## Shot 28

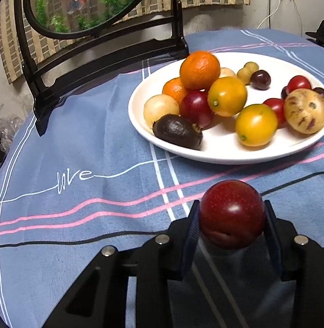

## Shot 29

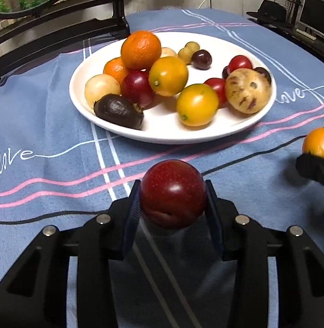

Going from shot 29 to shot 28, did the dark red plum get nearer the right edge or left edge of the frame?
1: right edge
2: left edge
1

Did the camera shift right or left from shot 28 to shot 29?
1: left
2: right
2

